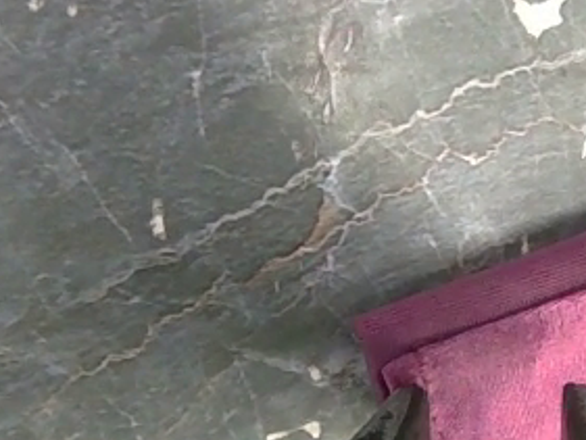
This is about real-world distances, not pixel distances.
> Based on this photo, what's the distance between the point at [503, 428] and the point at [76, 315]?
73 mm
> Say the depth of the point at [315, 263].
139 mm
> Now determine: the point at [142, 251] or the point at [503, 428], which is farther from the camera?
the point at [503, 428]
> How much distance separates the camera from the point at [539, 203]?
144 mm
